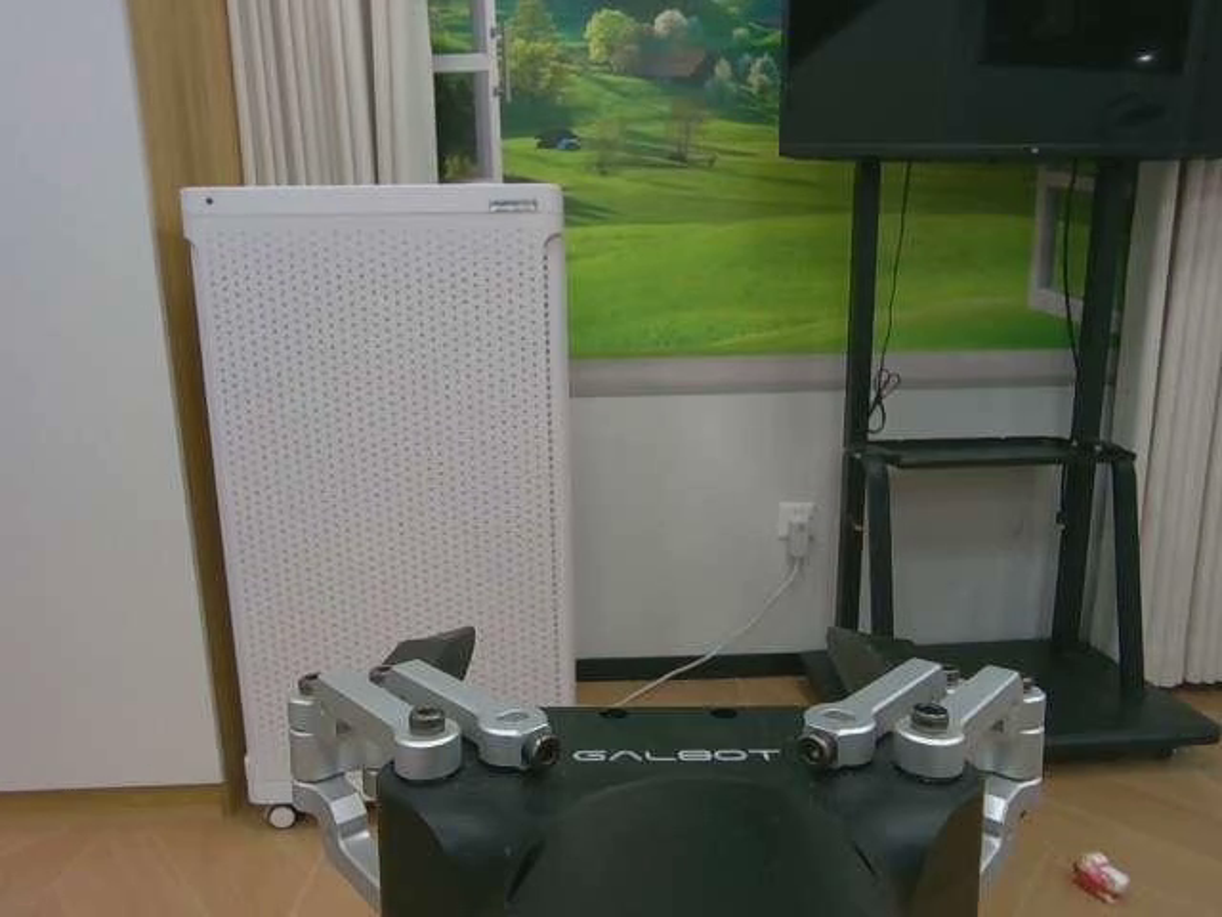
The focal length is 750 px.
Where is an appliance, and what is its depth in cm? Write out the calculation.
Pixel: (382, 478)
Endpoints: (218, 495), (569, 484)
Apparent span = √((569 - 218)² + (495 - 484)²) = 351 px
Physical span ≈ 55.3 cm
Distance = focal length · physical span / apparent span = 750 · 55.3 / 351 = 118.2 cm
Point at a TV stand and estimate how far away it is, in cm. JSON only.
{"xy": [1079, 698], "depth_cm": 153.4}
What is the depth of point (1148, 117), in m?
1.380
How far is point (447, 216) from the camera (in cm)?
110.3
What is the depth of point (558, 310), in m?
1.128
